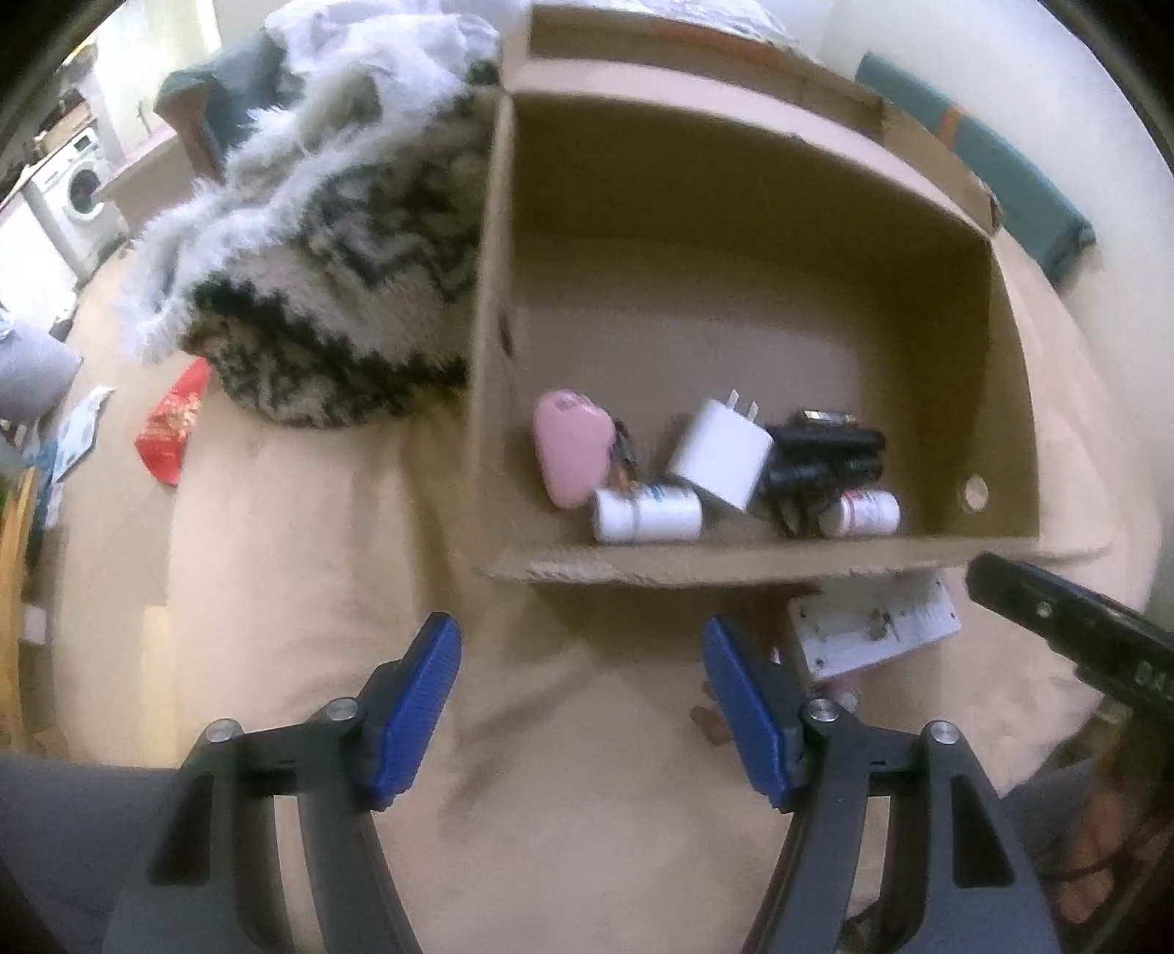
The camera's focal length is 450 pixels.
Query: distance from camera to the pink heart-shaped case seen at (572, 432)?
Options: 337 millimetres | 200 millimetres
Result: 200 millimetres
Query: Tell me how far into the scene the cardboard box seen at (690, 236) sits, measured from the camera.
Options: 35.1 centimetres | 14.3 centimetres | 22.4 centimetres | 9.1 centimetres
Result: 22.4 centimetres
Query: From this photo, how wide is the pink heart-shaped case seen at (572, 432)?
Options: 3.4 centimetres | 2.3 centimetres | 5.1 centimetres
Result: 3.4 centimetres
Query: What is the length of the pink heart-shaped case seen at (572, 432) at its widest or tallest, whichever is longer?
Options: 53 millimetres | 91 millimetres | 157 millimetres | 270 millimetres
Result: 53 millimetres
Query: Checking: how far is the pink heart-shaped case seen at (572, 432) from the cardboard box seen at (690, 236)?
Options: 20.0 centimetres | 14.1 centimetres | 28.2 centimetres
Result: 14.1 centimetres
